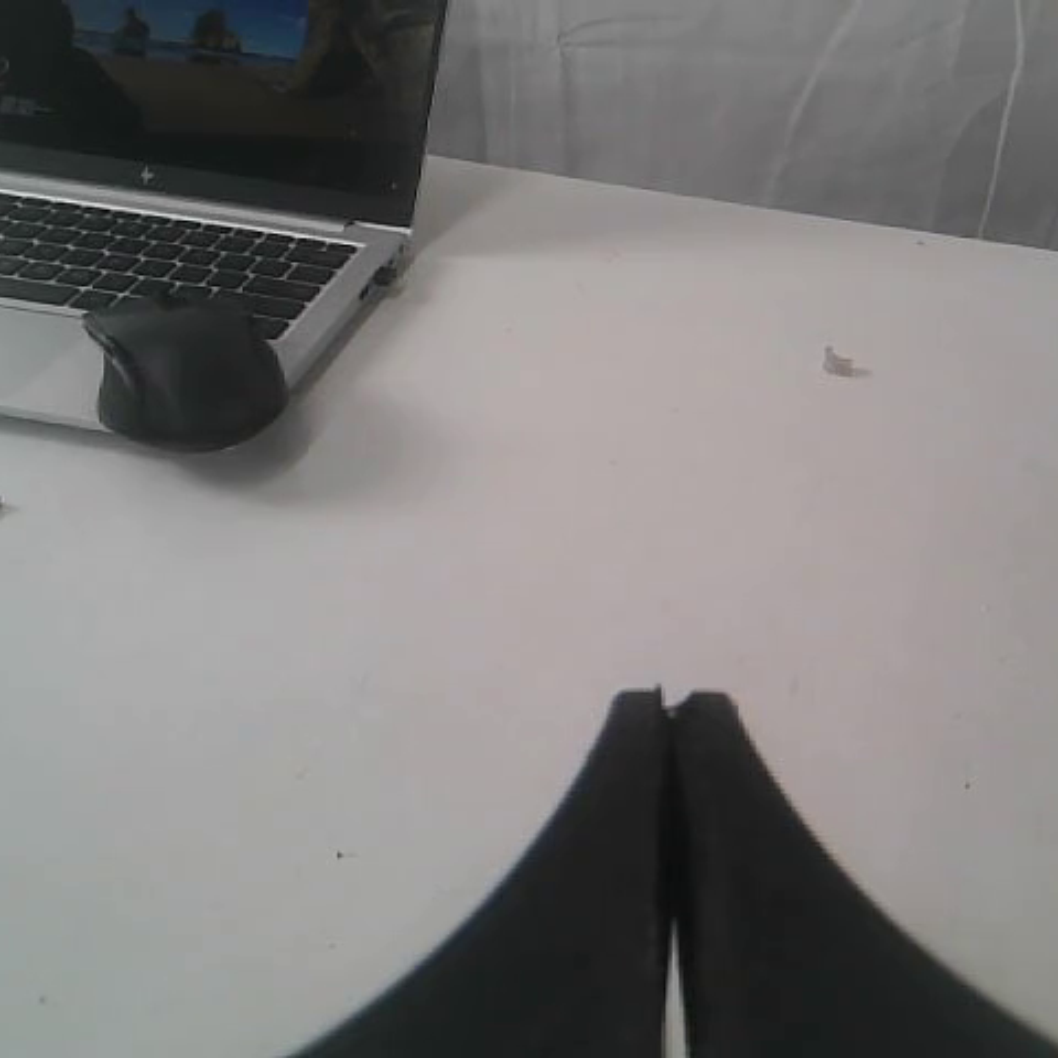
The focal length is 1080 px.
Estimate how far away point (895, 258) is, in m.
0.635
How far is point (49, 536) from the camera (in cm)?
38.9
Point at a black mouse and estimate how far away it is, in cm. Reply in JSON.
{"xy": [192, 384], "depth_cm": 40.9}
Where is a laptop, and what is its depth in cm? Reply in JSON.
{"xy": [188, 148], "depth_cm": 57.7}
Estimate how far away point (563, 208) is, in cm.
65.4
